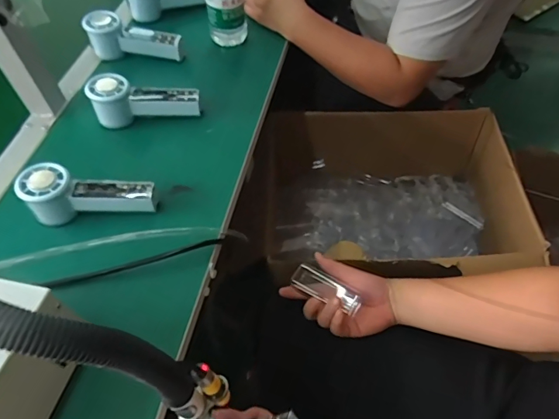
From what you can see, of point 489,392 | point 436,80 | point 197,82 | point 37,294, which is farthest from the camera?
point 436,80

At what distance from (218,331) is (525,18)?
2548 millimetres

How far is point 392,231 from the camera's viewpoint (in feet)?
3.417

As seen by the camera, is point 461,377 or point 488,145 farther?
point 488,145

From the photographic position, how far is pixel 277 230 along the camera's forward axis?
103.4 cm

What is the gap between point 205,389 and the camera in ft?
1.441

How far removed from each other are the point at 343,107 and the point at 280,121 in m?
0.150

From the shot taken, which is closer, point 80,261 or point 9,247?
point 80,261

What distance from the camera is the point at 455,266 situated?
0.723 m

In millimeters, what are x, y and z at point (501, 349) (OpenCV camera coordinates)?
(287, 181, 555)

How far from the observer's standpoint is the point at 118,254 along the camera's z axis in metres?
0.552

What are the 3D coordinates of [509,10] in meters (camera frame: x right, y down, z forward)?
(0.477, -0.414, 0.890)

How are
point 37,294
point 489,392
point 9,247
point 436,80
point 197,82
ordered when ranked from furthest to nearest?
point 436,80 → point 197,82 → point 9,247 → point 489,392 → point 37,294

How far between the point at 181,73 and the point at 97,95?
7.91 inches

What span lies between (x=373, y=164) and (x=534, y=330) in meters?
0.655

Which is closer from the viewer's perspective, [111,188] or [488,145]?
[111,188]

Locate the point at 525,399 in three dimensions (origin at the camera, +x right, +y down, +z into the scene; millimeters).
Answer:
(289, 224, 503)

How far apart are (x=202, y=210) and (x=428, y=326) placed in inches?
13.92

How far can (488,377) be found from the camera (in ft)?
1.797

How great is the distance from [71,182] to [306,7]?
1.586ft

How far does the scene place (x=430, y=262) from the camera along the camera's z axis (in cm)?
73.0

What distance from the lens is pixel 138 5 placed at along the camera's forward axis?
2.814 feet

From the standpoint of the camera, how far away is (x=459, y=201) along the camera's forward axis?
105.4 centimetres
